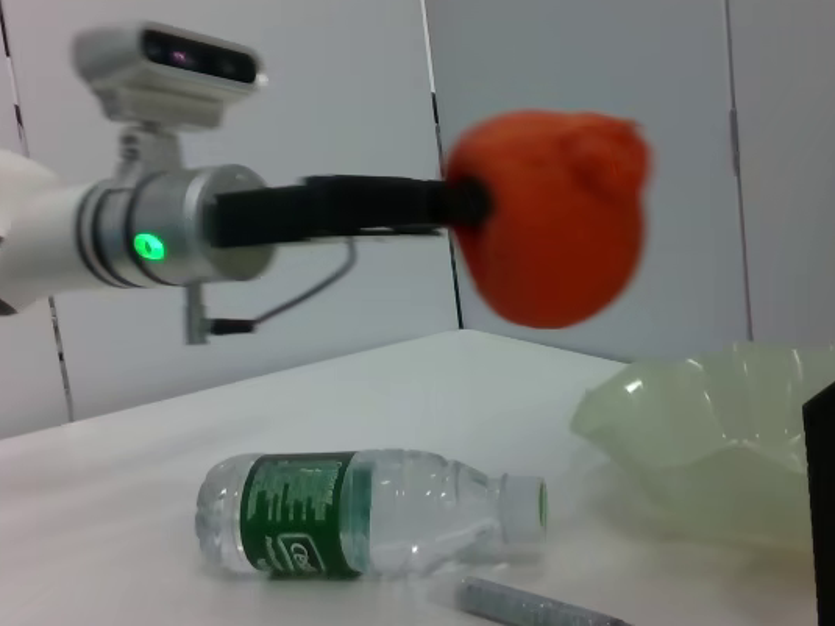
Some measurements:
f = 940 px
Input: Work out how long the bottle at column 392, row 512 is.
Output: 7.1 inches
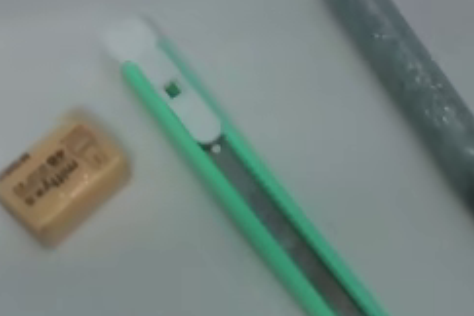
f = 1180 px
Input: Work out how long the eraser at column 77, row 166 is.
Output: 1.3 inches
